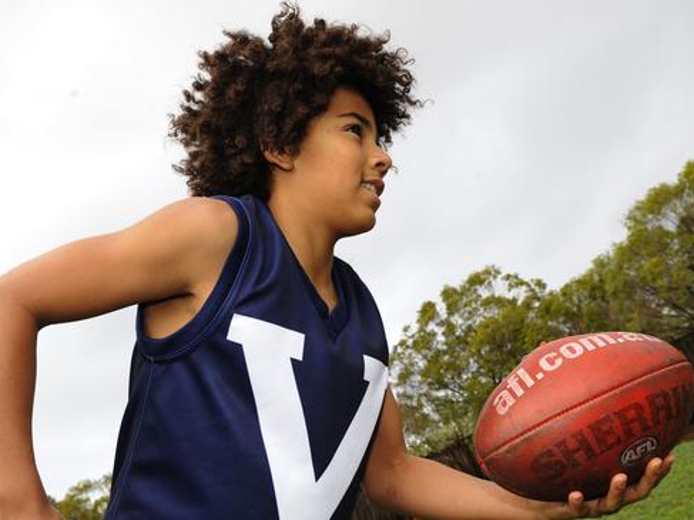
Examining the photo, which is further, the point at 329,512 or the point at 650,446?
the point at 650,446

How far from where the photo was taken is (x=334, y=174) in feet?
7.59

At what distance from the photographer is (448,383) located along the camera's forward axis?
22.6 meters

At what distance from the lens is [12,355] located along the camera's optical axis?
5.42 feet

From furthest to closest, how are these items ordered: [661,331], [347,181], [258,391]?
[661,331], [347,181], [258,391]

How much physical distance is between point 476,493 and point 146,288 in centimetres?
139

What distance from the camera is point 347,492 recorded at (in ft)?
7.21

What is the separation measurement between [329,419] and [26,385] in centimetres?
80

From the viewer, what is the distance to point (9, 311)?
5.48ft

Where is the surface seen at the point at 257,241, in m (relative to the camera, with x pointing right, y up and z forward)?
(-0.24, 0.05, 2.06)

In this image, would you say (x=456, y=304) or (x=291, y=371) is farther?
(x=456, y=304)

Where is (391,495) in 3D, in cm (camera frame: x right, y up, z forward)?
(15, -82, 270)

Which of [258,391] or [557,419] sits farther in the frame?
[557,419]

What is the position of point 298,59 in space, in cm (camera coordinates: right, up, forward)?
(-16, 67, 256)

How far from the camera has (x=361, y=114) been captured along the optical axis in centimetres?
249

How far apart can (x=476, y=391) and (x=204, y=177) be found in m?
20.1

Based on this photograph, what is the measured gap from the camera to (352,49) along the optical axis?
2.66m

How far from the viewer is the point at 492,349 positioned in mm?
21807

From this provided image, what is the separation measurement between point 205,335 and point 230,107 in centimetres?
98

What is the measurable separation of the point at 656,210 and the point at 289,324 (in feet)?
69.0

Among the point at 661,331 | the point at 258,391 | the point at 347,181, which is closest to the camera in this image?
the point at 258,391

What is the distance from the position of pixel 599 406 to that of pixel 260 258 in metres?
1.23

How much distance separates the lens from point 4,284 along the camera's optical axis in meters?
1.69
